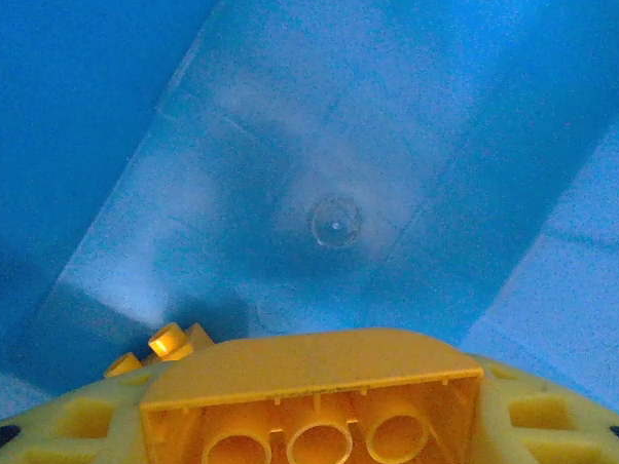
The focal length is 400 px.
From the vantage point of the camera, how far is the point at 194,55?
113mm

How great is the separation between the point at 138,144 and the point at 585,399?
0.120 metres

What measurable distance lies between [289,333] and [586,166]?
11.5 centimetres

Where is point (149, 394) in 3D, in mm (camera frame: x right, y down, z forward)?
(-25, 26, 63)

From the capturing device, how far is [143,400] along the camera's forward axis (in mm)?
61

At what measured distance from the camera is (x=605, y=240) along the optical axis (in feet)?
0.419

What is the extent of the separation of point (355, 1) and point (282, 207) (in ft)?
0.212

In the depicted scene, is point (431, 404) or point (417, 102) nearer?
point (431, 404)

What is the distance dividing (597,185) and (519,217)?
27 mm

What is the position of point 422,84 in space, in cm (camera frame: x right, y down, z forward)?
(3.5, -4.6, 12.4)

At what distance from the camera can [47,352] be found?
0.121 meters

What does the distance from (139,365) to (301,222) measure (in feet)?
0.215

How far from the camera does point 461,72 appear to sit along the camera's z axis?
12.5cm

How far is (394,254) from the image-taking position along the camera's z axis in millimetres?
133

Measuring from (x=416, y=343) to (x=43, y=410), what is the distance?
0.218ft

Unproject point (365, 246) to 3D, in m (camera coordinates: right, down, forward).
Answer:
(0.018, 0.005, 0.131)

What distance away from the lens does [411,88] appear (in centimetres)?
12.4

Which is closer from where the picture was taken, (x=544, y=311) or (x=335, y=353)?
(x=335, y=353)

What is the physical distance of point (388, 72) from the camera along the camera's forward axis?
12.2cm

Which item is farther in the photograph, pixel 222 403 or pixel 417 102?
pixel 417 102

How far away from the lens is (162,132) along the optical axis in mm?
115
